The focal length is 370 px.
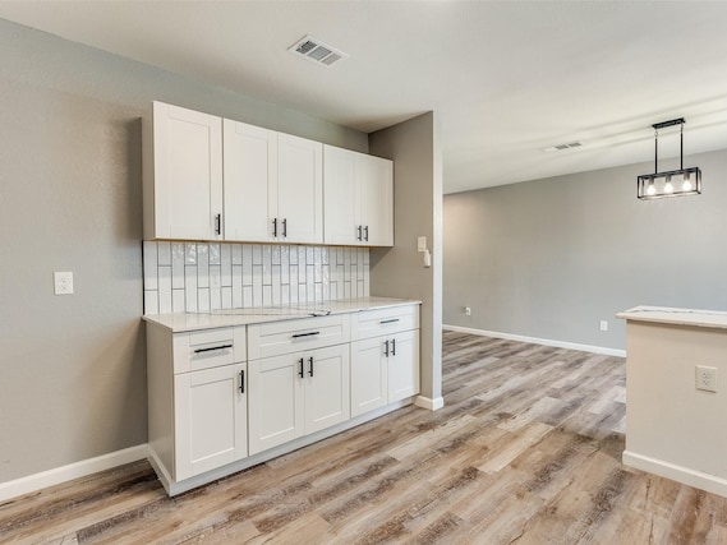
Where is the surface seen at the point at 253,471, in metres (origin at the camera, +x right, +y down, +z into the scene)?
(-0.67, 1.22, 2.30)

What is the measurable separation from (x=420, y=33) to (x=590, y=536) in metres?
2.68

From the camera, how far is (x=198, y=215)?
2.36m

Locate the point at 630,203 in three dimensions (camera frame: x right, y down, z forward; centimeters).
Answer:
(343, -89, 474)

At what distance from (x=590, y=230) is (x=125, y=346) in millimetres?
5459

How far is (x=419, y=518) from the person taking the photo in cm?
185

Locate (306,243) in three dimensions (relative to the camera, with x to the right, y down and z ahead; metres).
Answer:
(-0.45, -0.23, 2.92)

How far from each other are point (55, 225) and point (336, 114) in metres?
2.15

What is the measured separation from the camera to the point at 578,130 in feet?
11.7

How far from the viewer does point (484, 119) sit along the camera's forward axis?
10.8ft

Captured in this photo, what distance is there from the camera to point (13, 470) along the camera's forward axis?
205cm

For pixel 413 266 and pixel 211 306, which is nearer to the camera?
pixel 211 306

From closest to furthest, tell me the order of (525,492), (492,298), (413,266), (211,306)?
(525,492), (211,306), (413,266), (492,298)

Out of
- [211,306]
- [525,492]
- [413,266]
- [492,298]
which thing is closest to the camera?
[525,492]

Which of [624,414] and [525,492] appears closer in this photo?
[525,492]

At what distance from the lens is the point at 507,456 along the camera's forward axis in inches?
96.8

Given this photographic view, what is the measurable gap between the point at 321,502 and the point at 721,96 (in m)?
4.00

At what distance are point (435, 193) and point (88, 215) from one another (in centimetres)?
247

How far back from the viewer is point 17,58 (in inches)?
80.4

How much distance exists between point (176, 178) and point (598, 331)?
5343 mm

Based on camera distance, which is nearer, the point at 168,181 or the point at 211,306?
the point at 168,181

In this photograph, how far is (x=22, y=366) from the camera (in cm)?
206

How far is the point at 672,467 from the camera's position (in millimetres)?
2153
